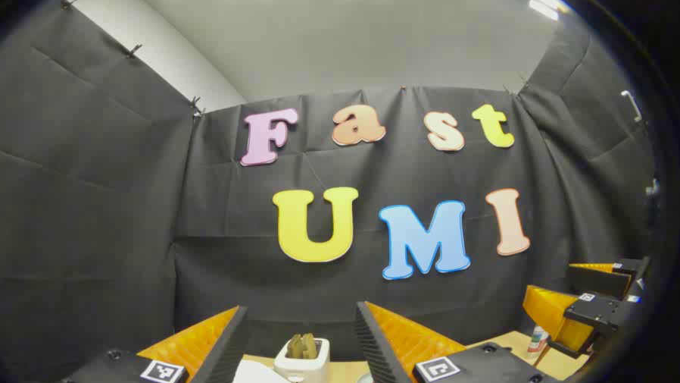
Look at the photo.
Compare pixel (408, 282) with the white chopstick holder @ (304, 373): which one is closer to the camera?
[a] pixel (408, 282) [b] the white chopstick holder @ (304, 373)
[b]
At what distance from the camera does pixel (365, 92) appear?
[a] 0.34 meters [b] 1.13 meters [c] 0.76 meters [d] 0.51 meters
[b]
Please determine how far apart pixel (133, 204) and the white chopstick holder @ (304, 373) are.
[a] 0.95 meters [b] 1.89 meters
[a]
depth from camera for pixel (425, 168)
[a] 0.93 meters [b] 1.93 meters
[a]
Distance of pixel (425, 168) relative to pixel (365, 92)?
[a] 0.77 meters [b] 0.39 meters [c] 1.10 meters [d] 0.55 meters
[d]
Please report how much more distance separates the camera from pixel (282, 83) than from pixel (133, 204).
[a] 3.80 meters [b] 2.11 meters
[b]
